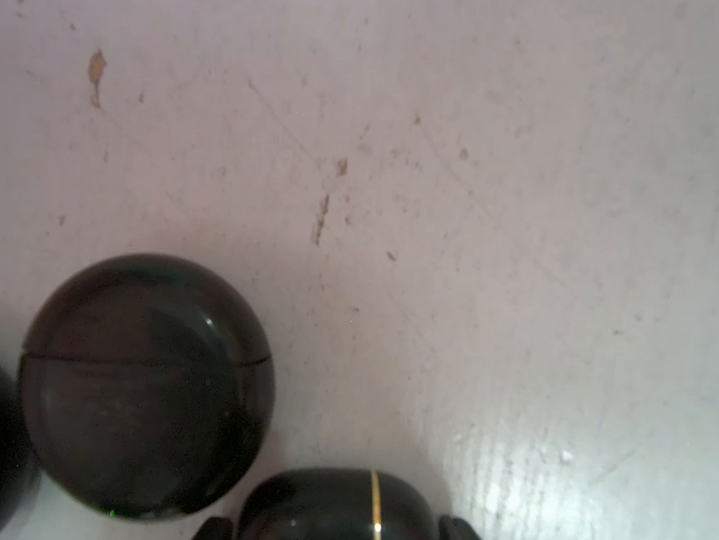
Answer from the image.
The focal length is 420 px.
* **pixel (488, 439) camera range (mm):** 94
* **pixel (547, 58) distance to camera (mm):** 92
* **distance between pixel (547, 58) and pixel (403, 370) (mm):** 67
